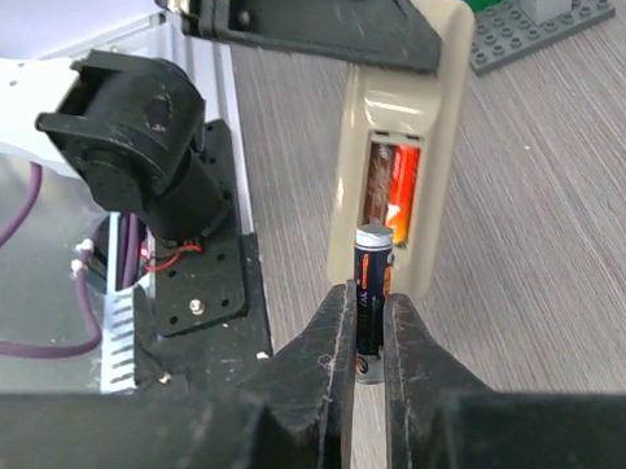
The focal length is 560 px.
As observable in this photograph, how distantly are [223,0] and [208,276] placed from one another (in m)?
0.258

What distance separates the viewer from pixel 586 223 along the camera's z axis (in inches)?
13.97

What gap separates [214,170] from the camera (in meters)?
0.484

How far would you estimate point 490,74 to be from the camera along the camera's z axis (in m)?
0.452

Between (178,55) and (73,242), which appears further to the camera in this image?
(178,55)

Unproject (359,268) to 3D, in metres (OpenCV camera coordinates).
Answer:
(0.012, 0.009, 0.141)

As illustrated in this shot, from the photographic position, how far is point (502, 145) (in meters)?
0.411

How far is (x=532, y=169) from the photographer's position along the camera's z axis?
392 mm

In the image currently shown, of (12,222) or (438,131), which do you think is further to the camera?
(12,222)

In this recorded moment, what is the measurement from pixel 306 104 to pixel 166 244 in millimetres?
173

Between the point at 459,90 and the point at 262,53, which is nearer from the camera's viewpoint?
the point at 459,90

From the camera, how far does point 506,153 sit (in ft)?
1.331

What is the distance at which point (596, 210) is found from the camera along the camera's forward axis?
357 mm

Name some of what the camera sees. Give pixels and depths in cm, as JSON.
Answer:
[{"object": "grey brick plate", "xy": [512, 35], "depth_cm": 45.5}, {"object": "dark battery", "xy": [372, 257], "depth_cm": 13.9}, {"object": "red-orange battery", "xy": [397, 192], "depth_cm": 23.6}, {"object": "remote control", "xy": [438, 69], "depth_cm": 21.3}]

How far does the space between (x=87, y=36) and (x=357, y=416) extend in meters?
0.676

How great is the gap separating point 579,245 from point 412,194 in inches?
6.87

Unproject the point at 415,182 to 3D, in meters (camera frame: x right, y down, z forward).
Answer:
(0.044, -0.022, 0.236)

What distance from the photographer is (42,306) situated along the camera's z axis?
478 millimetres
